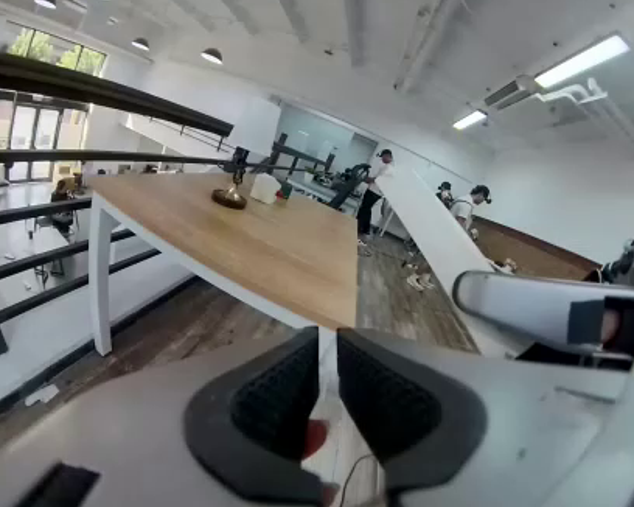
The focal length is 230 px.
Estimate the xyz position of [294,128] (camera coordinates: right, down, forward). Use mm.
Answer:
(-562, -3039, 5174)

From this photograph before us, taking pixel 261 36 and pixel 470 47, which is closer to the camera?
pixel 470 47

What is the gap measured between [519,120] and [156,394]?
5.314 meters

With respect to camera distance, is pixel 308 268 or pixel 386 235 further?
pixel 386 235

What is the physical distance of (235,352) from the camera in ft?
0.284

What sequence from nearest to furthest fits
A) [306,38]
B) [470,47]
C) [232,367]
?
[232,367] → [470,47] → [306,38]

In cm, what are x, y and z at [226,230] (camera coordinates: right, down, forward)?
(-25.0, -5.8, 61.9)

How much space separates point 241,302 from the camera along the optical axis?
151.6cm

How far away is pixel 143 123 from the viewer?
4.602 meters

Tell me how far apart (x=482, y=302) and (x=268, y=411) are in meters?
0.112

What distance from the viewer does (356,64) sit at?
4278mm

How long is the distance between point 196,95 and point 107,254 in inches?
252.15

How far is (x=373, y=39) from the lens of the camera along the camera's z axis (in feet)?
10.392

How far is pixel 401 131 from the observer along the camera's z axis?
186.58 inches

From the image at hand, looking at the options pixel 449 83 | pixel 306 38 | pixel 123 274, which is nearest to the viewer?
pixel 123 274

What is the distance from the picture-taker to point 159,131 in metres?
4.718

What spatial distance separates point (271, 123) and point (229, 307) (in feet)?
3.722

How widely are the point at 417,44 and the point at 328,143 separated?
2.953 metres

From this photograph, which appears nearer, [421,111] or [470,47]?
[470,47]

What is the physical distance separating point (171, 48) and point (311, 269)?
306.15 inches

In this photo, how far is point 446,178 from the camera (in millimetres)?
4833

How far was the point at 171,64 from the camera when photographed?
4.528 metres

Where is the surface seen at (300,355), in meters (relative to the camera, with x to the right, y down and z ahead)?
(-0.007, 0.043, 0.096)
